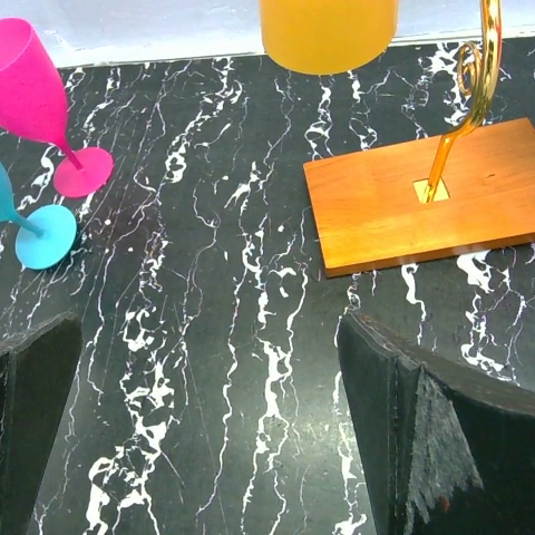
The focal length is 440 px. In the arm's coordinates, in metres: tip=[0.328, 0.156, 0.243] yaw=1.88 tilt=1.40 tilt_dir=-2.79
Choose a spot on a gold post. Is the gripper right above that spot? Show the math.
Gold post: pixel (483, 69)
Spot straight below the gripper: (285, 430)
Gap right in the image ≈ 0.148 m
Gap up in the image ≈ 0.168 m
Image right, in the arm's axes = (cos(yaw), sin(yaw)) = (cos(1.88), sin(1.88)) = (-0.304, 0.953)
Image up, in the arm's axes = (-sin(yaw), cos(yaw)) = (-0.953, -0.304)
Move = gap right · image right + gap up · image up = 0.148 · (-0.304, 0.953) + 0.168 · (-0.953, -0.304) = (-0.205, 0.090) m
Goal = tip + move = (0.328, 0.156) + (-0.205, 0.090) = (0.123, 0.246) m
Distance to move = √((-0.205)² + 0.090²) = 0.224 m
Lined up (within 0.02 m)? 0.224 ≥ 0.02, so no
